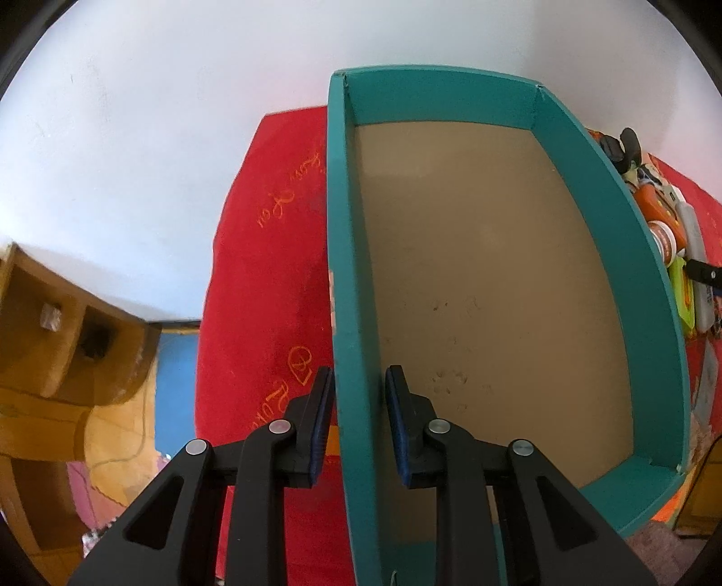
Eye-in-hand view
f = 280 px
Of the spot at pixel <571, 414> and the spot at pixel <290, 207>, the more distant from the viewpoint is the spot at pixel <290, 207>.
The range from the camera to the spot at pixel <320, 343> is fourteen centimetres.
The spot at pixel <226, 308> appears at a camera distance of fifteen centimetres.
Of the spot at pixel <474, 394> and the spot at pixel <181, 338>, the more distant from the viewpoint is the spot at pixel <181, 338>.
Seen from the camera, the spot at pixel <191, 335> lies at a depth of one hundred two centimetres.
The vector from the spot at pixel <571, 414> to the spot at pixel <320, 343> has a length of fifteen centimetres.
